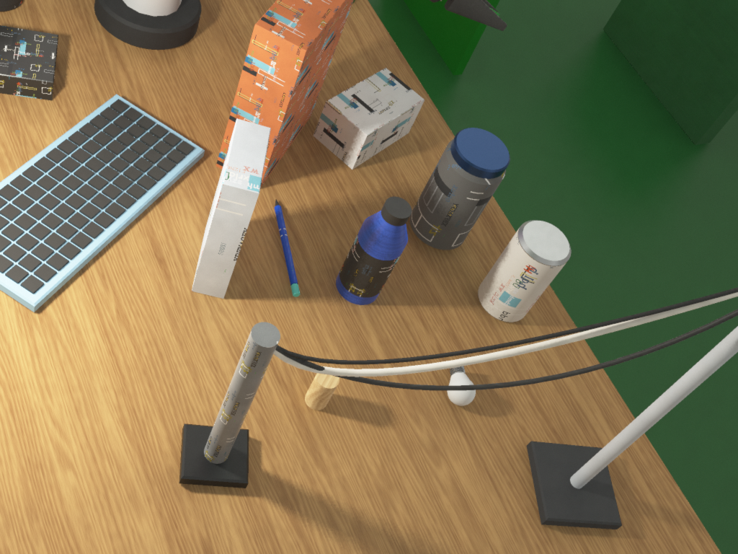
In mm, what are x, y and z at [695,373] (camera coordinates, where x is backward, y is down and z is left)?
(-819, 85, -288)

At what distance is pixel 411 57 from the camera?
290.5 cm

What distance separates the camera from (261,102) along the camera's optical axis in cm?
103.0

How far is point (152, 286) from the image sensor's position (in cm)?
99.1

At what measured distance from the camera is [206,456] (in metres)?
0.874

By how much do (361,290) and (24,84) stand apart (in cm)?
46.0

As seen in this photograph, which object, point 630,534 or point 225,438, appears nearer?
point 225,438

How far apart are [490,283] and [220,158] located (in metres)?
0.356

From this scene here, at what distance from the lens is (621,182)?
2.860 m

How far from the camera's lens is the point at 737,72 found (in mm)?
2917

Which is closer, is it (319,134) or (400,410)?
(400,410)

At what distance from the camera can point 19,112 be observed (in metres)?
1.077

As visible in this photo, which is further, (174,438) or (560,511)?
(560,511)

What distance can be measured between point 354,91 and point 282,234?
0.231m

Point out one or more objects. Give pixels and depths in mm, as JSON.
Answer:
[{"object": "cylinder", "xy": [321, 391], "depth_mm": 935}, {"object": "bottle", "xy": [375, 252], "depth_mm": 994}]

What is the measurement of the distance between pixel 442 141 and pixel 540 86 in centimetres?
185.4

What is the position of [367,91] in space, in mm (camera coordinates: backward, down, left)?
(-1199, -240, 2)

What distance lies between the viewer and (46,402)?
34.46 inches
